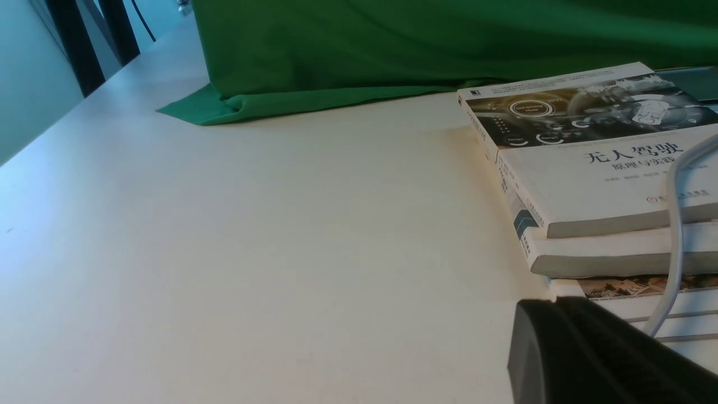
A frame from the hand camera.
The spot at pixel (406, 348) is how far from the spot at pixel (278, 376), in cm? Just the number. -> 6.4
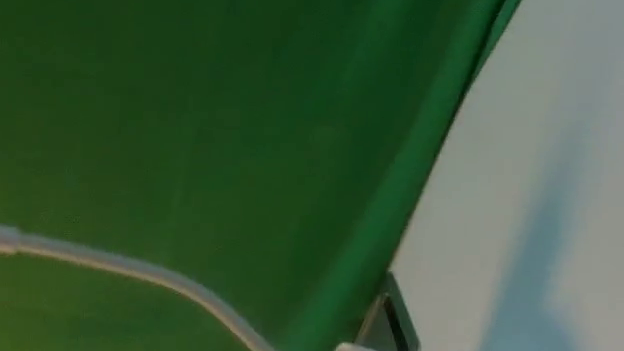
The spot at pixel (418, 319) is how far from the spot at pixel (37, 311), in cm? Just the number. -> 28.4
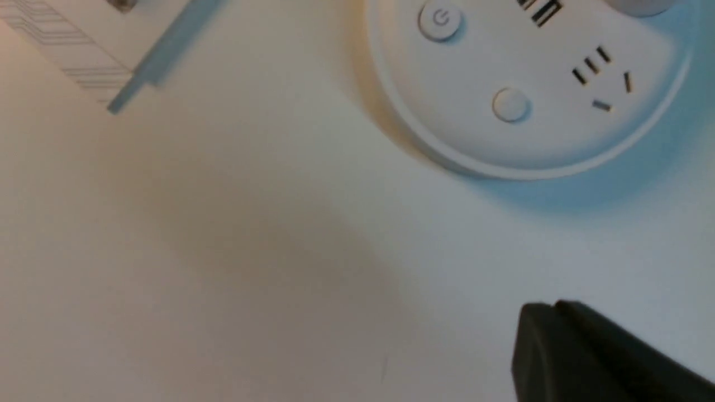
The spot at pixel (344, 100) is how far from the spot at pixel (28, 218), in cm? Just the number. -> 14.6
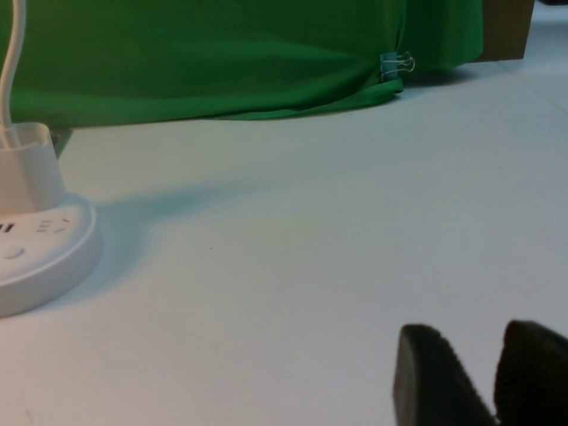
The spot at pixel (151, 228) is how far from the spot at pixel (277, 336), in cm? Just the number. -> 17.2
